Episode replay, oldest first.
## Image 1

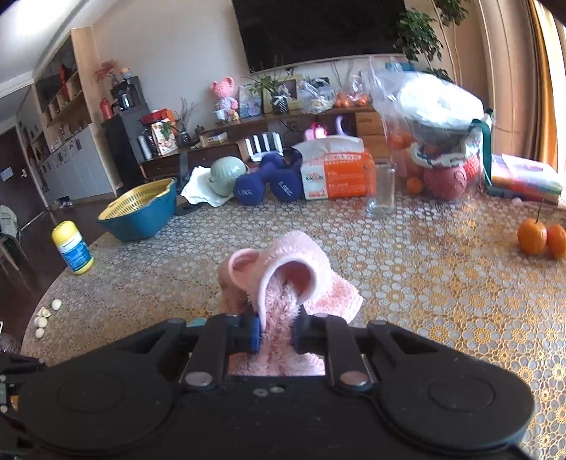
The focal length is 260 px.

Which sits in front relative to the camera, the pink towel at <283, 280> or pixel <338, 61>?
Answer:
pink towel at <283, 280>
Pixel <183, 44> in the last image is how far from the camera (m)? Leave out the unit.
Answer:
1.73
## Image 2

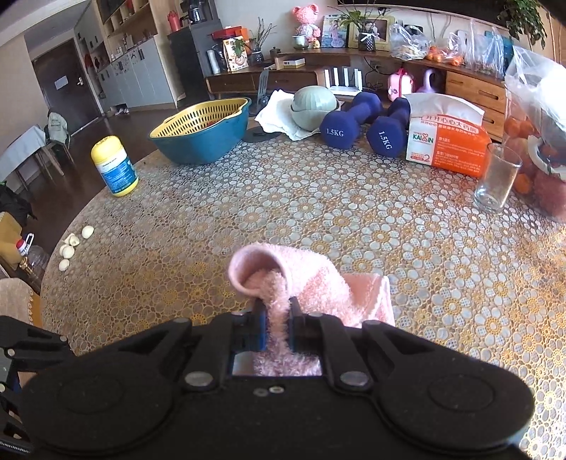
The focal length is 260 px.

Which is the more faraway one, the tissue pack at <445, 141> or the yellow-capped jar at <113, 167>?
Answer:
yellow-capped jar
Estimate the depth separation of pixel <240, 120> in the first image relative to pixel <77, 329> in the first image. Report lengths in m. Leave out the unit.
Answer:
1.55
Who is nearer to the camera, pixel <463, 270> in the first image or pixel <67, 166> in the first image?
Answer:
pixel <463, 270> in the first image
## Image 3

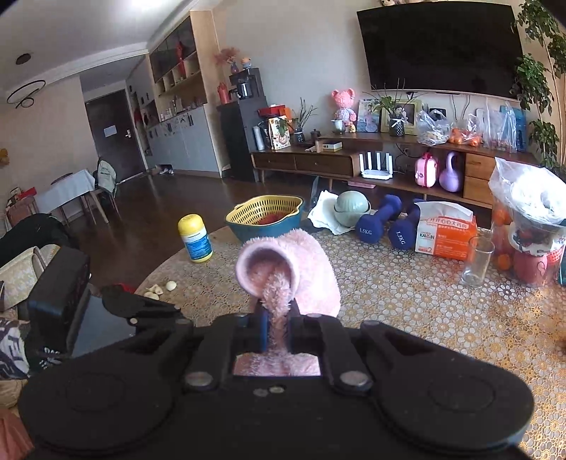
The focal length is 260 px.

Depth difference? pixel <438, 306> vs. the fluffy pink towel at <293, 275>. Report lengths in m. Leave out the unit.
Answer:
0.23
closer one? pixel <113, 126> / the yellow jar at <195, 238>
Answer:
yellow jar at <195, 238>
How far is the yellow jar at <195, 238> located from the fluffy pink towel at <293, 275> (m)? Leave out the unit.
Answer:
0.50
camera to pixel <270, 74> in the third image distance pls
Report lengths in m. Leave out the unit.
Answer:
2.33
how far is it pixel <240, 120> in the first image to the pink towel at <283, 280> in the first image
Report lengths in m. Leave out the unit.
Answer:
2.00
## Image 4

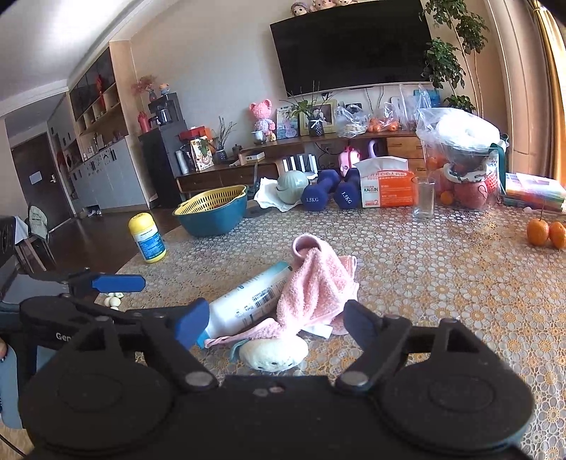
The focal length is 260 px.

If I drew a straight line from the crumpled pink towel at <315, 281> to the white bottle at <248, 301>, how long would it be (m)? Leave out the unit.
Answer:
0.09
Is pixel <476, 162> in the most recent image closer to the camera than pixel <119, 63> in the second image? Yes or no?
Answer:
yes
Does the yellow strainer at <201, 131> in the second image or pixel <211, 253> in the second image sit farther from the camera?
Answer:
yellow strainer at <201, 131> in the second image
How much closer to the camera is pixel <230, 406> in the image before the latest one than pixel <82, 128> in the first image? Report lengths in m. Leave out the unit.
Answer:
2.31
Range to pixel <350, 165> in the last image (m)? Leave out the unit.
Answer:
1.72
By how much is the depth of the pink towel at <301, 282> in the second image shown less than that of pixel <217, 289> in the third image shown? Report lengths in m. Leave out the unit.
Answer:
0.38
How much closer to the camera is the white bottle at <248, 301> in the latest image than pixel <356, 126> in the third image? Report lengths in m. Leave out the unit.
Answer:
1.64
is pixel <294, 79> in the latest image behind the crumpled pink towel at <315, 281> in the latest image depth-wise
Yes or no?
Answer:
yes
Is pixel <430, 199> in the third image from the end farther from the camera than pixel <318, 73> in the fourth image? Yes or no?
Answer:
no
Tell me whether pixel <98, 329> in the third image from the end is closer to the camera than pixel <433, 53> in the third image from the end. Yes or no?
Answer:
yes
